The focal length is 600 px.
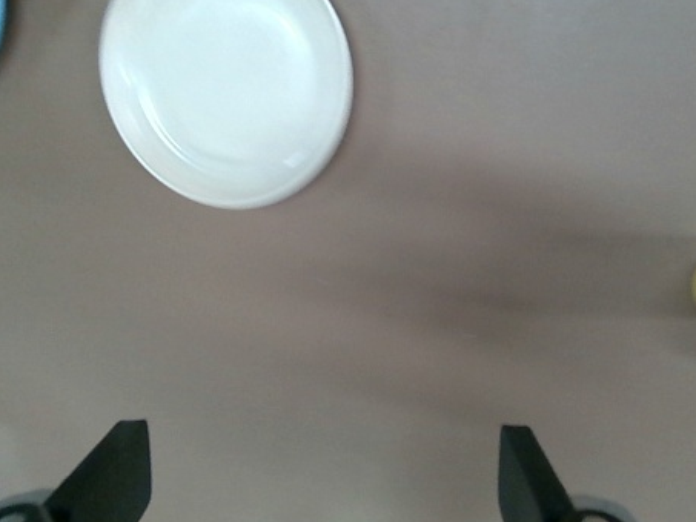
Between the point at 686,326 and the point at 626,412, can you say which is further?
the point at 626,412

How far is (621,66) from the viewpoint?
0.39 metres

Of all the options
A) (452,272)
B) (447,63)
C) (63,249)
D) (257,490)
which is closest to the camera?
(447,63)

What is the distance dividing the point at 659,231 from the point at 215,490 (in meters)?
0.47

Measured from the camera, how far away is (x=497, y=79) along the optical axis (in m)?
0.41

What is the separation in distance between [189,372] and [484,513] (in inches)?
11.64

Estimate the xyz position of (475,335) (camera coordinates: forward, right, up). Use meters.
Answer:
(0.484, 0.104, -0.060)

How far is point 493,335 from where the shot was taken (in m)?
0.48

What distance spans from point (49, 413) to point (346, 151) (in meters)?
0.41

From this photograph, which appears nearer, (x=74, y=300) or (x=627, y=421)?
(x=627, y=421)

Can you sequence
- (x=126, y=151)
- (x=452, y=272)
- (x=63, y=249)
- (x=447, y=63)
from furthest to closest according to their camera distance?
(x=63, y=249) → (x=126, y=151) → (x=452, y=272) → (x=447, y=63)

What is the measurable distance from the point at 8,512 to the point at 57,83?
18.33 inches

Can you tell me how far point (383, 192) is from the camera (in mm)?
462

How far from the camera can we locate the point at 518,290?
1.518 feet

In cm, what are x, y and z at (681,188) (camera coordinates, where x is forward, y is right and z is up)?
(41.1, 23.8, 5.2)

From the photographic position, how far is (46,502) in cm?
11.9

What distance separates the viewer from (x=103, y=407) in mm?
599

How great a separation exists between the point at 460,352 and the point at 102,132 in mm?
352

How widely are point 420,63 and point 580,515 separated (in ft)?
1.21

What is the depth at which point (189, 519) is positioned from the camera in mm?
622

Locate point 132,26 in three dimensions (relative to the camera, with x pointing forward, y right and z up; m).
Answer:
(0.451, -0.166, 0.181)

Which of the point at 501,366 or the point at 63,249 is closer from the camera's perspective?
the point at 501,366

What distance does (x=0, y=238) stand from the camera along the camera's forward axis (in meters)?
0.56
